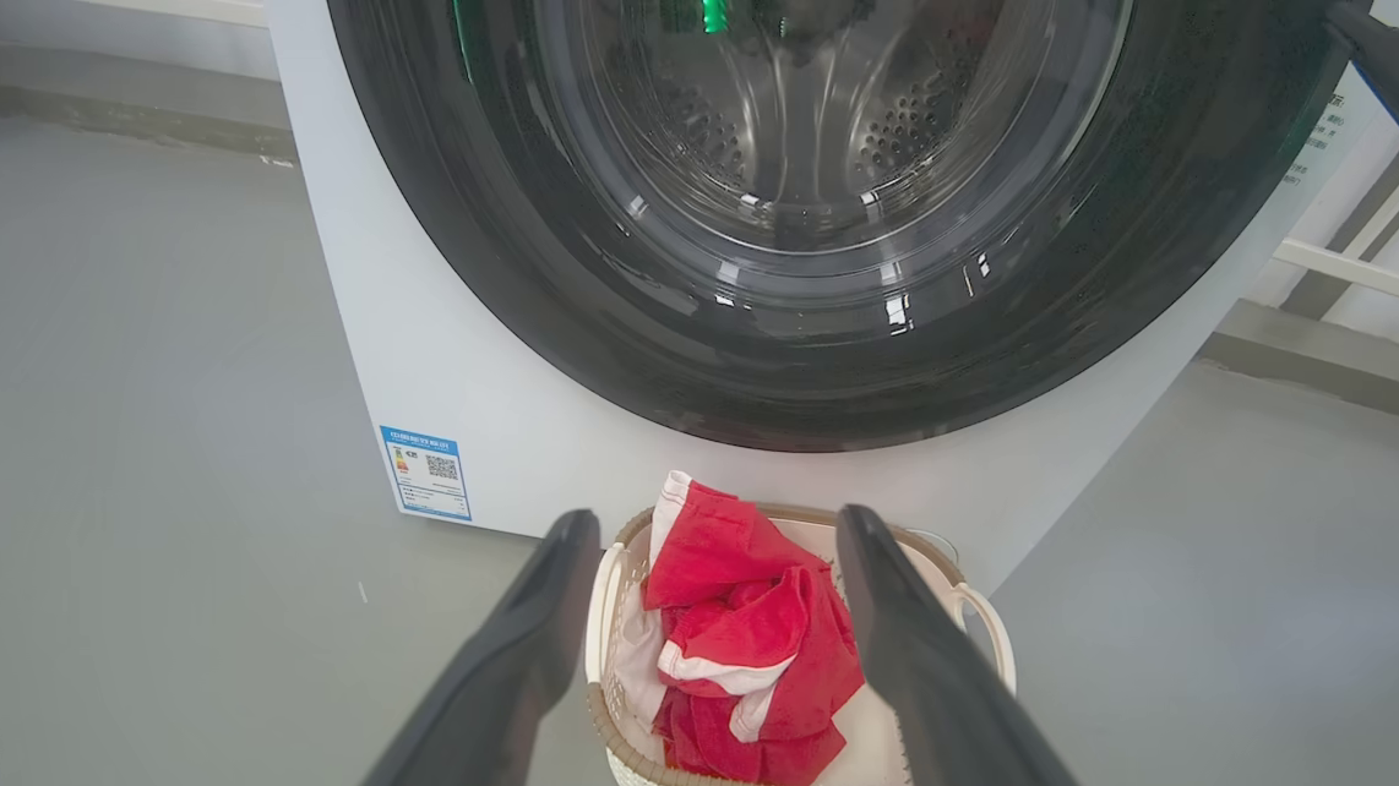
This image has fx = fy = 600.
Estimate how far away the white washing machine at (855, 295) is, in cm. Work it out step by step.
Actual size: about 58.7 cm
Edge pixels: (336, 295), (1237, 295)
Size in pixels = 1237 - 336 = 901 px
Depth = focal length * actual size / size in pixels = 600 * 58.7 / 901 = 39.1 cm
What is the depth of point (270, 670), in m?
0.474
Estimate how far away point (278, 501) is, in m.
0.588
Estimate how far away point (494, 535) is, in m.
0.599
